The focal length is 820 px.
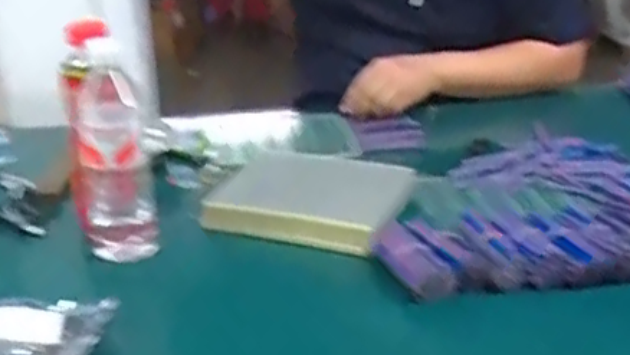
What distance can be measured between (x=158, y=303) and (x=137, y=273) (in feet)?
0.136

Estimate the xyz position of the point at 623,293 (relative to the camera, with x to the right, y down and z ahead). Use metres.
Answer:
(0.273, 0.103, 0.741)

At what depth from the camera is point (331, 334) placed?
802 mm

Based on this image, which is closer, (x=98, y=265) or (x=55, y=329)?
(x=55, y=329)

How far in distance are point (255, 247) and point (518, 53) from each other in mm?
495

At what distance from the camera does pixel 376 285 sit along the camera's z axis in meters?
0.798

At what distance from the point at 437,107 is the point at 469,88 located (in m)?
0.053

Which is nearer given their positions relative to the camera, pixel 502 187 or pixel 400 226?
pixel 400 226

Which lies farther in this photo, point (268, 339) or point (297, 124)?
point (297, 124)

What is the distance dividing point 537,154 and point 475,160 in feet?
0.255

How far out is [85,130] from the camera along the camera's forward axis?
0.783 metres

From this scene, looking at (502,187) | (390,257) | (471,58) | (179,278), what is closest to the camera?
(390,257)

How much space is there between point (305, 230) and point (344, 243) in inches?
1.74

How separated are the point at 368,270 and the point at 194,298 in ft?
0.624

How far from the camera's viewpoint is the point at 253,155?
1084mm

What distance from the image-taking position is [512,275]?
2.559 feet

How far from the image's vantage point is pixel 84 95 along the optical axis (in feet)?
2.583

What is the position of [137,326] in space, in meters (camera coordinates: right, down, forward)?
(-0.184, 0.155, 0.847)

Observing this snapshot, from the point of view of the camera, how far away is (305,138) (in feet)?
3.750

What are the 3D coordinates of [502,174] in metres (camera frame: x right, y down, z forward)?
(0.227, -0.004, 1.004)

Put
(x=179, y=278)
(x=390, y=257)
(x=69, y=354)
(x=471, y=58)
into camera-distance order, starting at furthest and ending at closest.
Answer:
1. (x=471, y=58)
2. (x=179, y=278)
3. (x=390, y=257)
4. (x=69, y=354)

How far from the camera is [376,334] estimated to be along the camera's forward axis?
2.544ft

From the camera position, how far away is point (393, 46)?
132.8cm
